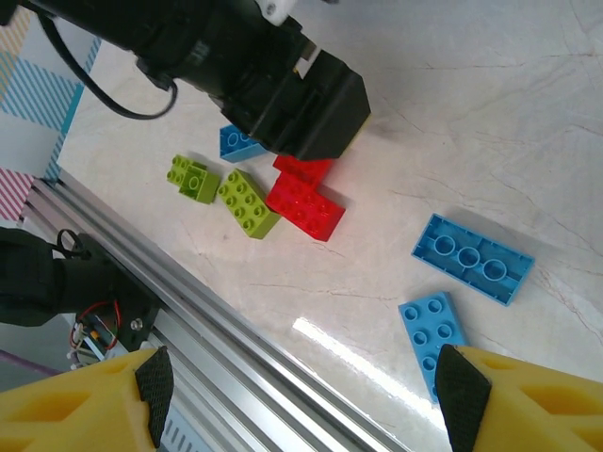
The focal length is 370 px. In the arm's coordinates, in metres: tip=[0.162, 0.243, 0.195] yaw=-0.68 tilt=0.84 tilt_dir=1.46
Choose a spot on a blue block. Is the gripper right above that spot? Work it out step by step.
Blue block: pixel (484, 264)
Spot straight below the gripper: (439, 332)
Gap right in the image: about 0.031 m
Gap up in the image: about 0.040 m
Image right, in the arm's axes = (cos(yaw), sin(yaw)) = (cos(-0.68), sin(-0.68)) = (0.778, -0.629)
Image up, in the arm's axes = (-sin(yaw), cos(yaw)) = (0.629, 0.778)
Move = gap right * image right + gap up * image up = 0.031 * (0.778, -0.629) + 0.040 * (0.629, 0.778) = (0.049, 0.012) m
Goal = tip + move = (0.162, 0.243) + (0.049, 0.012) = (0.211, 0.255) m
Distance to move = sqrt(0.049^2 + 0.012^2) = 0.050 m
Lined up (within 0.02 m)? 0.050 >= 0.02, so no
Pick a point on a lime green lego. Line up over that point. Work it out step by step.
Lime green lego: pixel (239, 192)
Spot straight below the gripper: (439, 332)
Gap right in the image: about -0.162 m
Gap up in the image: about 0.119 m
Image right, in the arm's axes = (cos(yaw), sin(yaw)) = (cos(-0.68), sin(-0.68)) = (0.778, -0.629)
Image up, in the arm's axes = (-sin(yaw), cos(yaw)) = (0.629, 0.778)
Move = gap right * image right + gap up * image up = -0.162 * (0.778, -0.629) + 0.119 * (0.629, 0.778) = (-0.051, 0.194) m
Goal = tip + move = (0.162, 0.243) + (-0.051, 0.194) = (0.111, 0.437) m
Distance to move = sqrt((-0.051)^2 + 0.194^2) = 0.201 m
Already lined up (within 0.02 m)? 0.201 >= 0.02, so no
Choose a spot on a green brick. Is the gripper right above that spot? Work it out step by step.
Green brick: pixel (200, 183)
Spot straight below the gripper: (439, 332)
Gap right in the image: about -0.218 m
Gap up in the image: about 0.140 m
Image right, in the arm's axes = (cos(yaw), sin(yaw)) = (cos(-0.68), sin(-0.68)) = (0.778, -0.629)
Image up, in the arm's axes = (-sin(yaw), cos(yaw)) = (0.629, 0.778)
Move = gap right * image right + gap up * image up = -0.218 * (0.778, -0.629) + 0.140 * (0.629, 0.778) = (-0.082, 0.246) m
Goal = tip + move = (0.162, 0.243) + (-0.082, 0.246) = (0.080, 0.489) m
Distance to move = sqrt((-0.082)^2 + 0.246^2) = 0.259 m
Lined up (within 0.02 m)? 0.259 >= 0.02, so no
